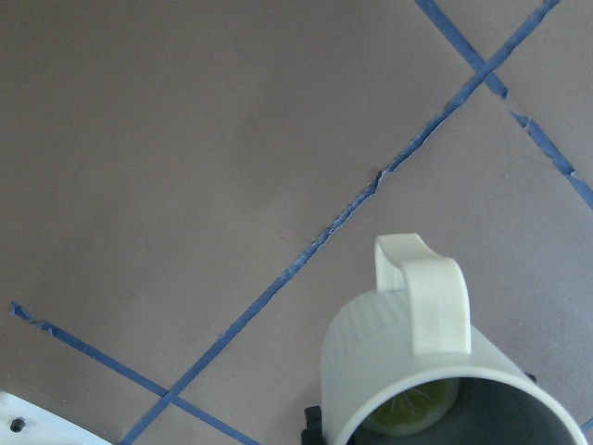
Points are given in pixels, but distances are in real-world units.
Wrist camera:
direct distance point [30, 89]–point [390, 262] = 28 cm
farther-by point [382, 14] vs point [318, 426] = 14 cm
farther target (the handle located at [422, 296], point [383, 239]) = point [383, 239]
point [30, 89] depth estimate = 31 cm
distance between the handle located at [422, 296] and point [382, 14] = 23 cm
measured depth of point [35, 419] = 38 cm
